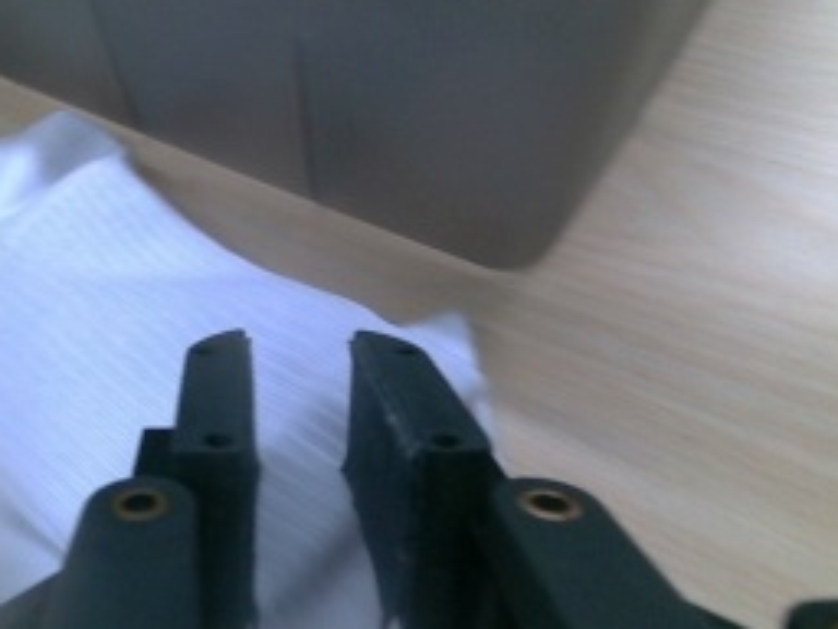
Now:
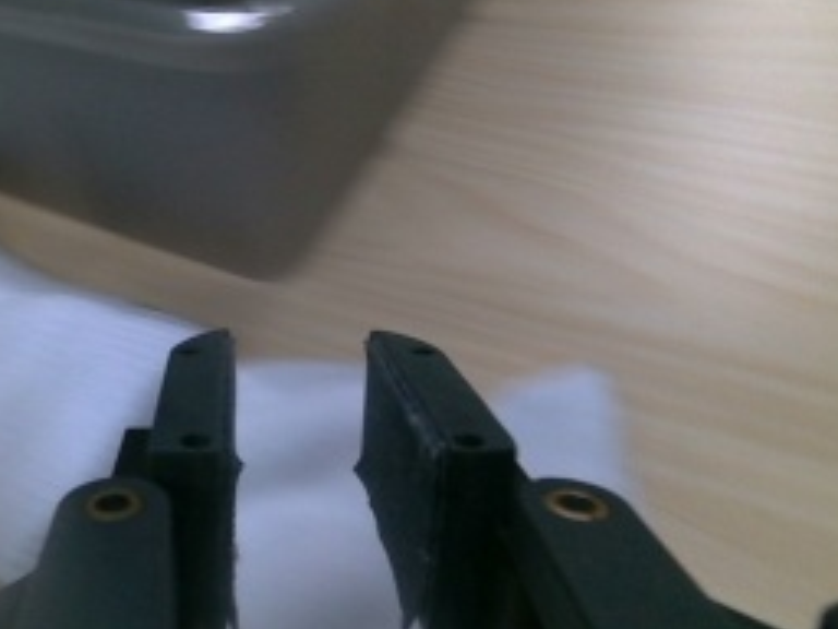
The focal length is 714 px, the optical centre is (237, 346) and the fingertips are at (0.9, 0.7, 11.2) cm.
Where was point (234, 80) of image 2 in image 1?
[580, 6]
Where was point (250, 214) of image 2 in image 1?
[510, 189]
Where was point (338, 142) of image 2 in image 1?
[616, 111]
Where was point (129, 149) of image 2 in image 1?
[375, 100]
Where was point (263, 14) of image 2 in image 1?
out of view
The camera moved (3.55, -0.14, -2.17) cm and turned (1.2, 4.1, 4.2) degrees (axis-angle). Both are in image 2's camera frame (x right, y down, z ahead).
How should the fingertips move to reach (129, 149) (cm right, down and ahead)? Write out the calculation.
Same point in image 1: (375, 100)
Lens distortion: small
Corrected for the turn = (375, 100) rotated by (-1.2, -4.1, -4.2) degrees = (304, 112)
Disparity in x = 304 - 129 = 175 px
Pixels from centre = 304 - 237 = 67 px
Depth = (focal length * move right - pixels from centre * move ahead) / disparity = (714 * 3.55 - 67 * (-2.17)) / 175 = (2534.7 - (-145.39)) / 175 = 2680.09 / 175 = 15.3 cm
Right of the camera = (x - centre x) * depth / focal length = (129 - 237) * 15.3 / 714 = -2.3 cm
Down from the camera = (y - centre y) * depth / focal length = (149 - 346) * 15.3 / 714 = -4.2 cm
Offset = (right, down, depth) - fingertips = (-2.3, -4.2, 15.3) - (0.9, 0.7, 11.2) = (-3.2, -4.9, 4.1) cm
Between the fingers? no
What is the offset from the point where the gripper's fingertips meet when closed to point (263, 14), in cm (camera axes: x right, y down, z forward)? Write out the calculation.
Same point in image 1: out of view, so can't triangulate
Depth: about 11.9 cm
Right of the camera = (x - centre x) * depth / focal length = (263 - 237) * 11.9 / 714 = 0.4 cm
Down from the camera = (y - centre y) * depth / focal length = (14 - 346) * 11.9 / 714 = -5.5 cm
Offset = (right, down, depth) - fingertips = (0.4, -5.5, 11.9) - (0.9, 0.7, 11.2) = (-0.5, -6.2, 0.7) cm
Between the fingers? no
